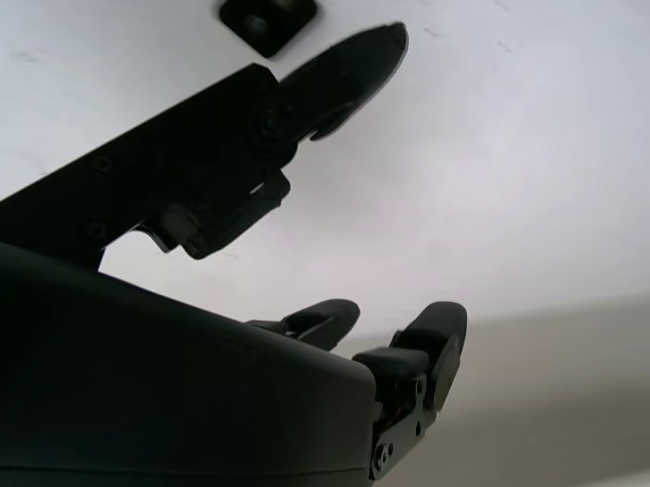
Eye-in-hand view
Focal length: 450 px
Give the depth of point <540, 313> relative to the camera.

0.627 metres

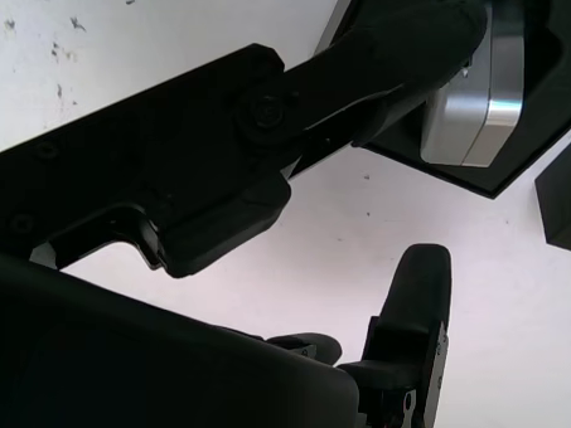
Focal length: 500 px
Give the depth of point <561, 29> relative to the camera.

0.147 metres

